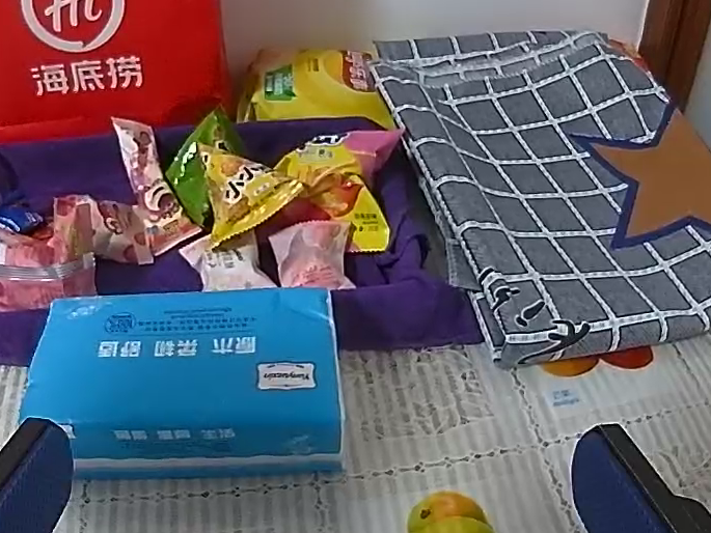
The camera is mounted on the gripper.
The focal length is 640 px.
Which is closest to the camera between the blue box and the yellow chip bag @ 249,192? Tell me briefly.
The blue box is closest.

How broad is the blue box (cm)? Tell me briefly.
About 9.3 centimeters across.

